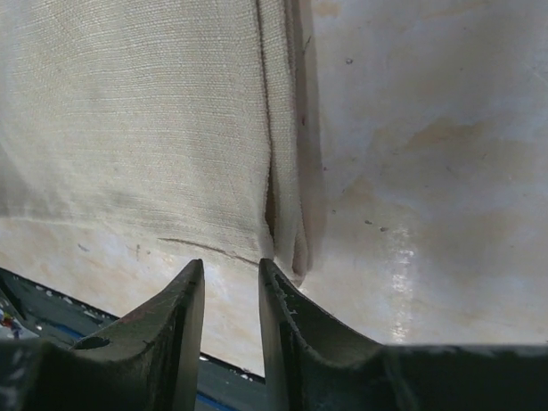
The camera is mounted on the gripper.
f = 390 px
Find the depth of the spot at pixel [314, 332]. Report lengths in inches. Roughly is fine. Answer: approximately 3in
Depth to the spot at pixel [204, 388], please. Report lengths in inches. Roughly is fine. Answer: approximately 12in
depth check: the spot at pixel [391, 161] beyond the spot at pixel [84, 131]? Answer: no
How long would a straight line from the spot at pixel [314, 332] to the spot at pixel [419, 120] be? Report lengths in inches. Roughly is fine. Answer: approximately 3in
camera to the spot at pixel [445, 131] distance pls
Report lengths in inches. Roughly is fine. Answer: approximately 4in
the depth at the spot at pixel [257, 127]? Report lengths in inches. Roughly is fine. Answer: approximately 5in
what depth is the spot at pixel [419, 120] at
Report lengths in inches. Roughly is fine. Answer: approximately 4in
